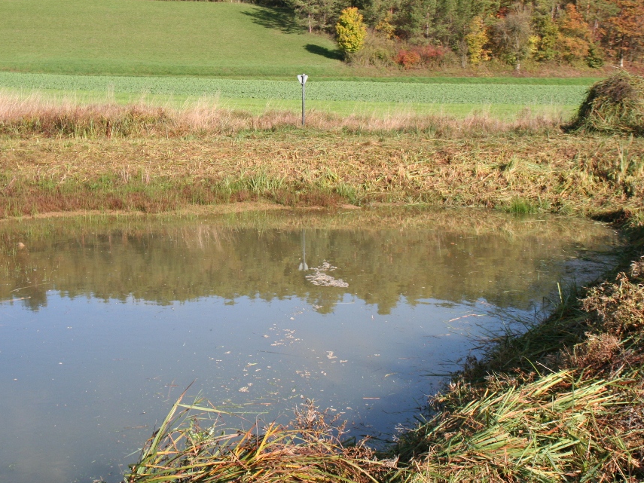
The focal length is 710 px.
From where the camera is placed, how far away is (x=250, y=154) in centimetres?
1471

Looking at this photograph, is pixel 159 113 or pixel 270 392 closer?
pixel 270 392

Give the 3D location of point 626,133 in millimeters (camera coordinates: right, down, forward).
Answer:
(7079, -2506, 16367)

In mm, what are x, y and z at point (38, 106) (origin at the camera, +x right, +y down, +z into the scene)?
(-7028, -3348, 17762)

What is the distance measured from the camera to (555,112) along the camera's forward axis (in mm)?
19326

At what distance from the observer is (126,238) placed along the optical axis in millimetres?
10523

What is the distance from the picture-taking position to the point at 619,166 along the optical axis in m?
13.3

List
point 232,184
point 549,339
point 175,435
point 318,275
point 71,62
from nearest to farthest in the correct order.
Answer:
point 175,435
point 549,339
point 318,275
point 232,184
point 71,62

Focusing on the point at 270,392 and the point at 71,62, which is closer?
the point at 270,392

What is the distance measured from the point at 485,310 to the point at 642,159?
7762mm

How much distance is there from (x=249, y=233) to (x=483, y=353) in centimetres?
545

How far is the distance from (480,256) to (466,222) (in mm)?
2224

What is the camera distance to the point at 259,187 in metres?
13.4

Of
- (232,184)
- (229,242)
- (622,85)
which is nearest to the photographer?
(229,242)

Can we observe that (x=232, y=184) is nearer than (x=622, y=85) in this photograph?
Yes

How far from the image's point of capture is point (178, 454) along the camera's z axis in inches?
161

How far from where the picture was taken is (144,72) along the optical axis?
165 ft

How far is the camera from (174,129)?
56.6 ft

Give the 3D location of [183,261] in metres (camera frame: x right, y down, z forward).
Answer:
(-1.80, 0.26, 9.29)

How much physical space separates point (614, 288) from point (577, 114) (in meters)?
13.2

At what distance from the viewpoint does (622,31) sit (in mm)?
56618

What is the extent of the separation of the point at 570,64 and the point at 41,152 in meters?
49.7

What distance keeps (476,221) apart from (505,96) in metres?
27.1
